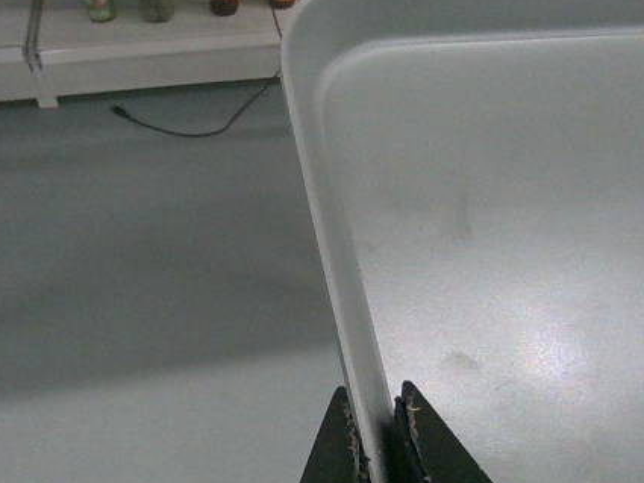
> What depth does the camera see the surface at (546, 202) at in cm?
About 13.2 centimetres from the camera.
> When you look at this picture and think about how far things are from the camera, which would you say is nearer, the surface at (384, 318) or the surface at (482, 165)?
The surface at (384, 318), by the look of it.
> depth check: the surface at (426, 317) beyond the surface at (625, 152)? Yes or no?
No.
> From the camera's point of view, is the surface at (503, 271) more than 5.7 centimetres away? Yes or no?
Yes.
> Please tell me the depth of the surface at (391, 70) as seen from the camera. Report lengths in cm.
Roughly 14.9 centimetres.
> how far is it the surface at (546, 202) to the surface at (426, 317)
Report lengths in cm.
The distance is about 4.2 centimetres.
